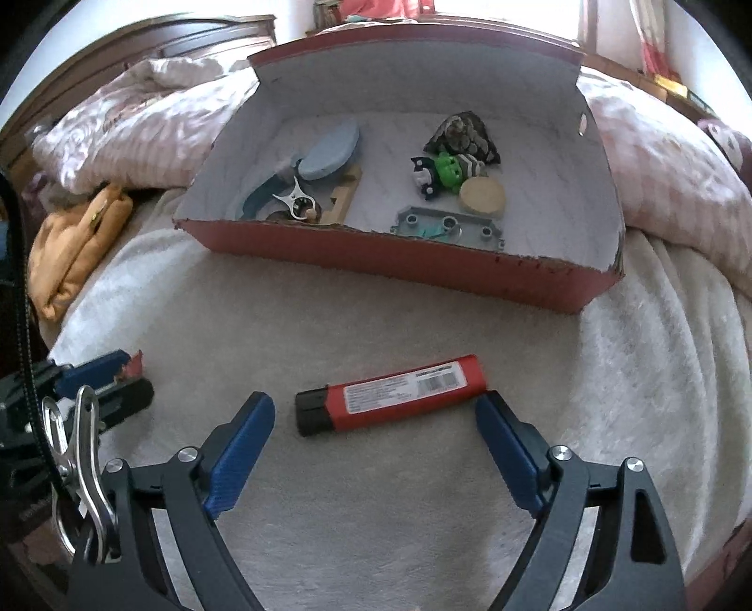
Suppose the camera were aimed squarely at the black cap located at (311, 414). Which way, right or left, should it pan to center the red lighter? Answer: right
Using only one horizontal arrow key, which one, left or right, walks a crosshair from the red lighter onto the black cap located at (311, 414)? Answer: left
